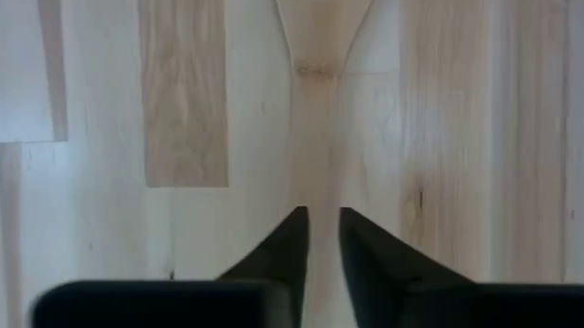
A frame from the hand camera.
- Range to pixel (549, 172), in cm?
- Roughly 14.3 cm
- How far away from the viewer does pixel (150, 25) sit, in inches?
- Roughly 6.4 in
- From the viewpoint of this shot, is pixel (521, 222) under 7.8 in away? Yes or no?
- Yes
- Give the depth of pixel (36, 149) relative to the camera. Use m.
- Roughly 0.171 m
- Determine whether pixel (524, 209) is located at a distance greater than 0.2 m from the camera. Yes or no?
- No
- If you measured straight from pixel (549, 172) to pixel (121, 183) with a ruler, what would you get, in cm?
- Roughly 21.6 cm
